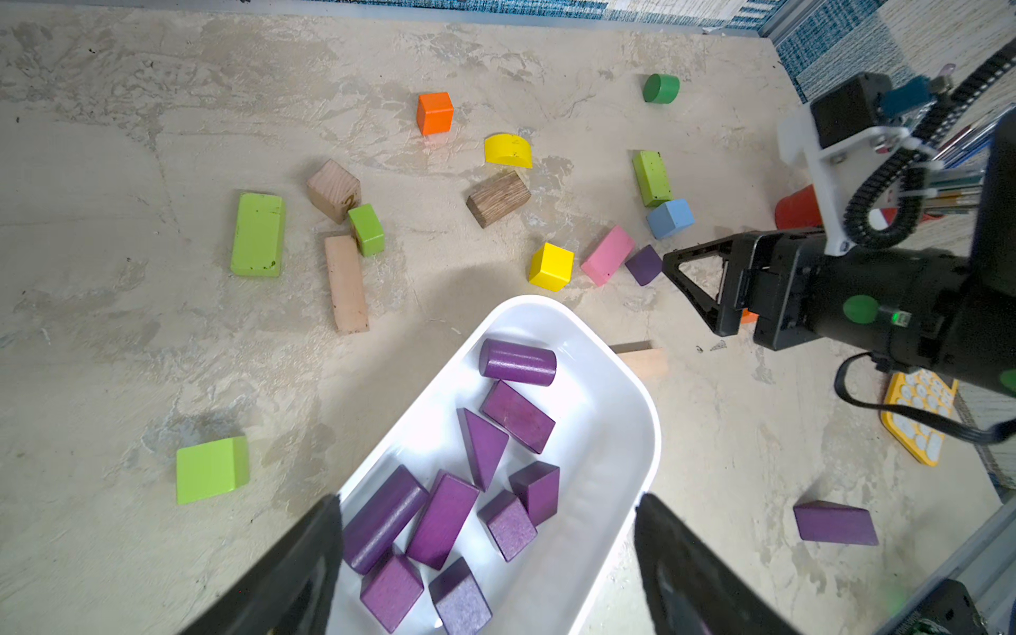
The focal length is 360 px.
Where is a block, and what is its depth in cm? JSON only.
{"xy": [835, 523], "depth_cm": 33.2}
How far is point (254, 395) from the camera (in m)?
0.254
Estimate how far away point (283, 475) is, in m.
0.246
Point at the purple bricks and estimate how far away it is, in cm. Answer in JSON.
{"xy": [517, 418], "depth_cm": 28.7}
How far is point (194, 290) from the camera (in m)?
0.260
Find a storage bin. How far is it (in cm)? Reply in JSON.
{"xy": [633, 395], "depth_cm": 27.4}
